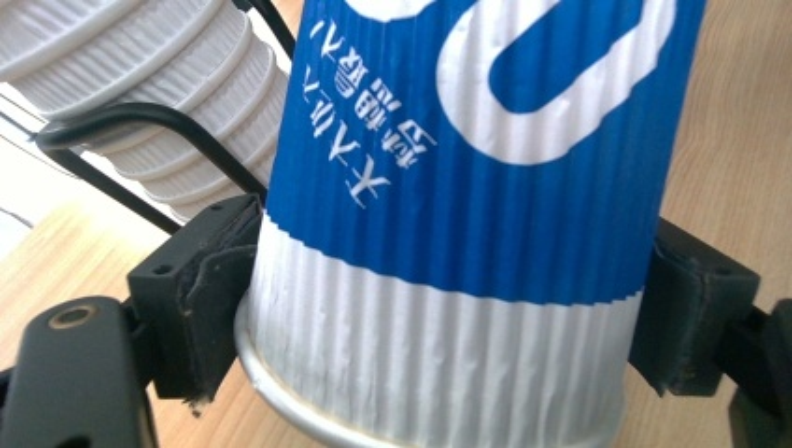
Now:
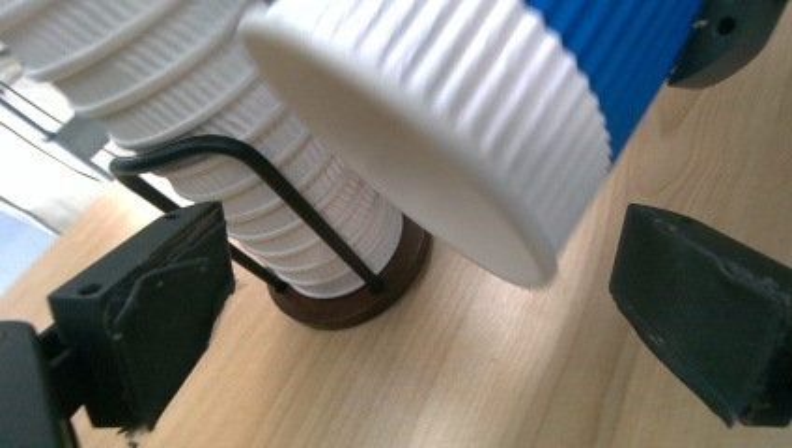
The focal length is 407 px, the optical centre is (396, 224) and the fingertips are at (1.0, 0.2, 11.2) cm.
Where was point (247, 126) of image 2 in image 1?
[183, 93]
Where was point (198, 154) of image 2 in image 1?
[128, 123]
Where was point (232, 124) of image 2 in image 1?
[165, 90]
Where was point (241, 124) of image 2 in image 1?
[176, 90]
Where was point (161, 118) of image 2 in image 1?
[82, 82]
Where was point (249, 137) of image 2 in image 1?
[185, 106]
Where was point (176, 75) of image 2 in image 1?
[94, 30]
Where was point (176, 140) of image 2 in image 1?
[101, 109]
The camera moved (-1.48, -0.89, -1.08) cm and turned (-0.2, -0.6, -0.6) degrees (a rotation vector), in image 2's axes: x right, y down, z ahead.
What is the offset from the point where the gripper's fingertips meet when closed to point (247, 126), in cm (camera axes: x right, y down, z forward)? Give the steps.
Same point in image 1: (183, 93)
Lens distortion: small
Corrected for the turn = (183, 93) rotated by (0.2, 0.6, 0.6) degrees = (190, 90)
Shift in x = 190 - 247 = -57 px
Pixels from centre = 190 - 396 = -206 px
Depth = (focal length * move right - pixels from centre * move ahead) / shift = (407 * (-1.48) - (-206) * (-1.08)) / (-57) = (-602.36 - 222.48) / (-57) = -824.84 / (-57) = 14.5 cm
Right of the camera = (x - centre x) * depth / focal length = (247 - 396) * 14.5 / 407 = -5.3 cm
Down from the camera = (y - centre y) * depth / focal length = (126 - 224) * 14.5 / 407 = -3.5 cm
Offset = (right, down, depth) - fingertips = (-5.3, -3.5, 14.5) - (1.0, 0.2, 11.2) = (-6.3, -3.7, 3.3) cm
Between the fingers? no
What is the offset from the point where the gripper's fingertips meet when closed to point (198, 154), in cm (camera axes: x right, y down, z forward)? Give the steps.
Same point in image 1: (128, 123)
Lens distortion: small
Corrected for the turn = (128, 123) rotated by (0.2, 0.6, 0.6) degrees = (135, 119)
Shift in x = 135 - 198 = -63 px
Pixels from centre = 135 - 396 = -261 px
Depth = (focal length * move right - pixels from centre * move ahead) / shift = (407 * (-1.48) - (-261) * (-1.08)) / (-63) = (-602.36 - 281.88) / (-63) = -884.24 / (-63) = 14.0 cm
Right of the camera = (x - centre x) * depth / focal length = (198 - 396) * 14.0 / 407 = -6.8 cm
Down from the camera = (y - centre y) * depth / focal length = (154 - 224) * 14.0 / 407 = -2.4 cm
Offset = (right, down, depth) - fingertips = (-6.8, -2.4, 14.0) - (1.0, 0.2, 11.2) = (-7.8, -2.6, 2.8) cm
Between the fingers? no
